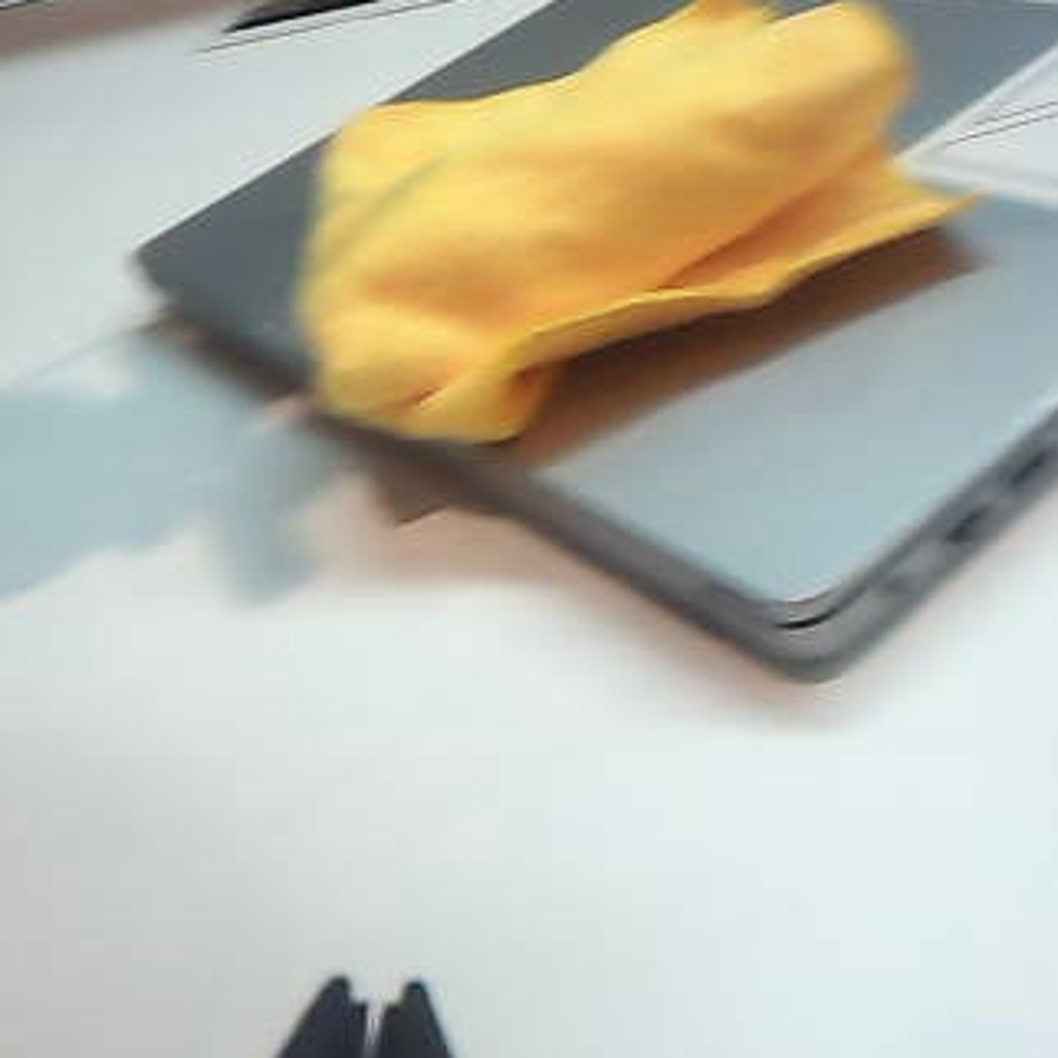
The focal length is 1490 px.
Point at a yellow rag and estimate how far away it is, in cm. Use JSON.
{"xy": [510, 234], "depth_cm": 33.8}
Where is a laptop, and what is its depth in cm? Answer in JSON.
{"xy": [786, 464], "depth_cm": 30.2}
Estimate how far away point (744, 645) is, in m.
0.290
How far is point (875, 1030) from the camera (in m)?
0.222
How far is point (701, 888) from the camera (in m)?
0.252
